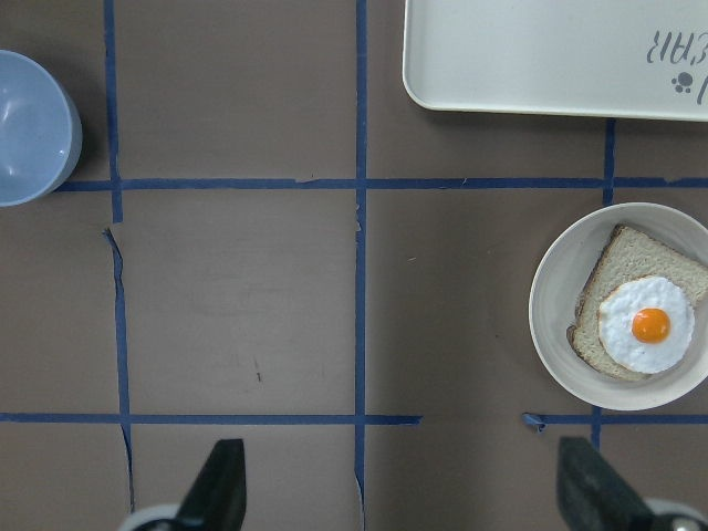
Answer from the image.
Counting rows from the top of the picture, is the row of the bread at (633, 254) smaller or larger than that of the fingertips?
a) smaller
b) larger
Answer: a
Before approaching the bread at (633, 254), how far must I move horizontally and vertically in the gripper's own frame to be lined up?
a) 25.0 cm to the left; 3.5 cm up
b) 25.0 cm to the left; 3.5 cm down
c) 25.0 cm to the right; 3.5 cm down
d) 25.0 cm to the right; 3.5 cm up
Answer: d
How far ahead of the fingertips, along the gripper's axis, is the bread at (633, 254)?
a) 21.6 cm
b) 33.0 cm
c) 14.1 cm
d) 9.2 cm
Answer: b
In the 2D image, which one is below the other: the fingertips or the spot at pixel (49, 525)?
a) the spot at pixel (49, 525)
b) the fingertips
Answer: a
